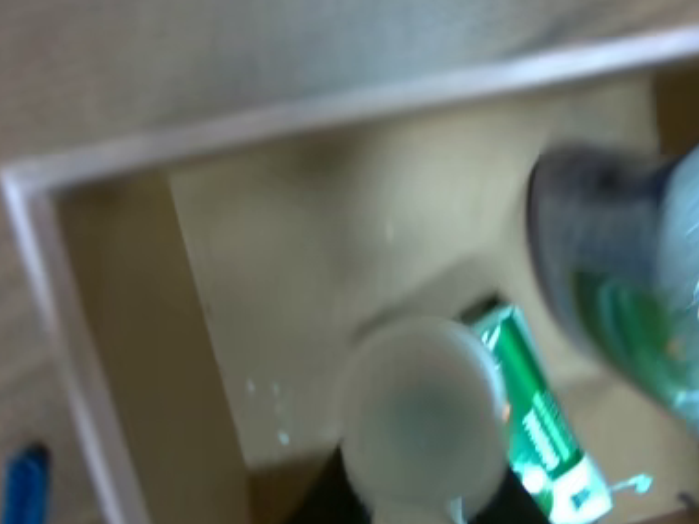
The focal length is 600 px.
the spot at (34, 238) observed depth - 0.120 meters
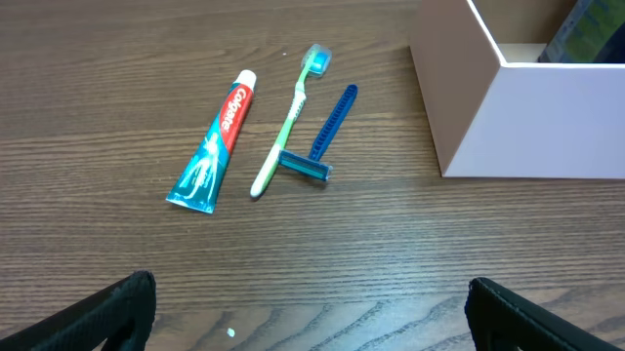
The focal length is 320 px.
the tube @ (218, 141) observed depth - 0.254 meters
